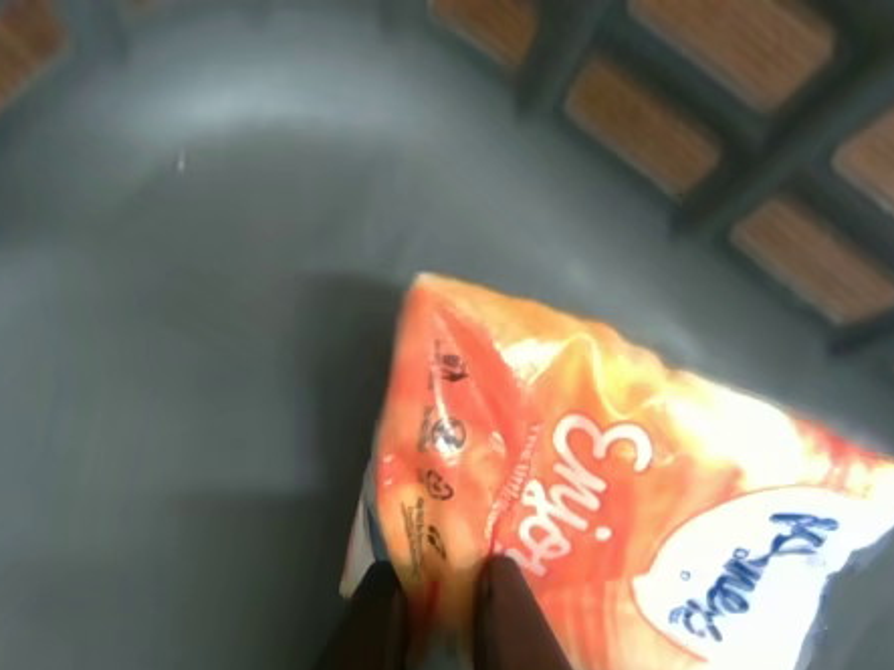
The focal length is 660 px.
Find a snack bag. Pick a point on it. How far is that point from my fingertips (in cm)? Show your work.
Where the fingertips would meet: pixel (418, 596), depth ≈ 9.5 cm
Snack bag: pixel (677, 505), depth ≈ 9.9 cm
Ahead = object depth − fingertip depth = 9.9 − 9.5 = 0.4 cm
Right of the fingertips ≈ 3.9 cm
Down from the fingertips ≈ -1.2 cm
Total distance = √(ahead² + right² + down²) = √(0.4² + 3.9² + (-1.2)²) = 4.1 cm
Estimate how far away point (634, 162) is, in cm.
11.5
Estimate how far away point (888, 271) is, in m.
0.10
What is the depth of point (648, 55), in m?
0.10
